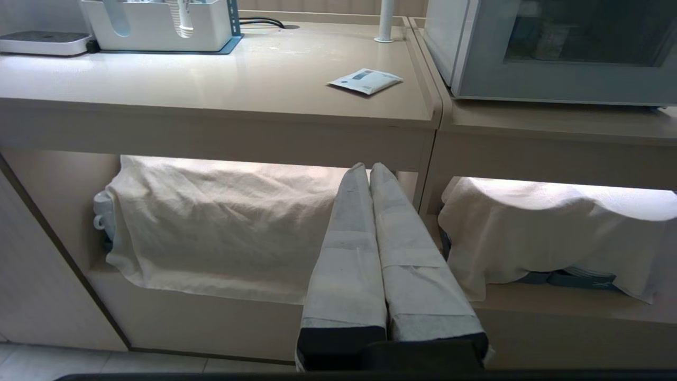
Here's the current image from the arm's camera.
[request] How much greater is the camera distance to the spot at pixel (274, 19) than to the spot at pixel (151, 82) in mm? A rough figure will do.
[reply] 395 millimetres.
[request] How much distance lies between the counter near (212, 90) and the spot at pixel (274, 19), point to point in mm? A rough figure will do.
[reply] 548 millimetres.
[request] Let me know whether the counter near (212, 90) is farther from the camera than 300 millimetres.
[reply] Yes.
